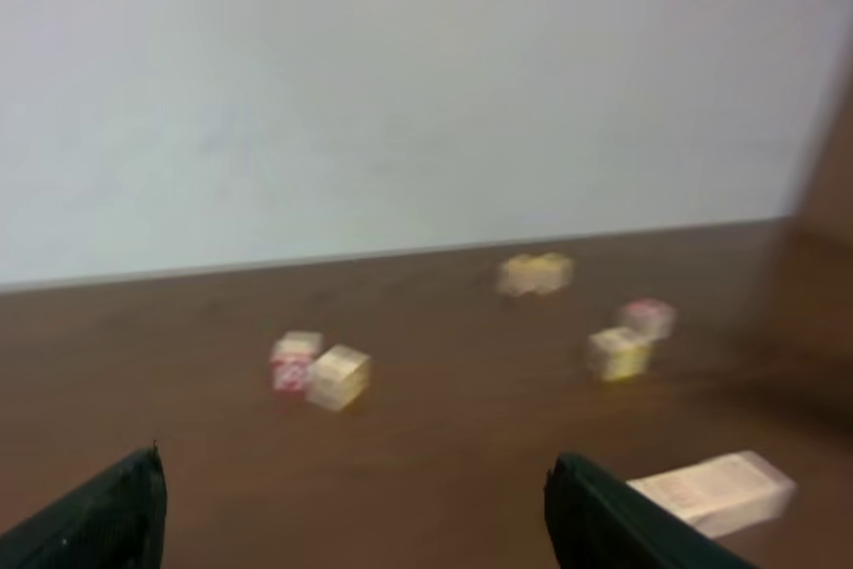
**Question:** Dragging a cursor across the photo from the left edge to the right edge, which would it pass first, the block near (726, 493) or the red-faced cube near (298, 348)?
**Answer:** The red-faced cube.

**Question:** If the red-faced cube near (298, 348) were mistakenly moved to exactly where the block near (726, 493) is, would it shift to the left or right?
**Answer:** Right.

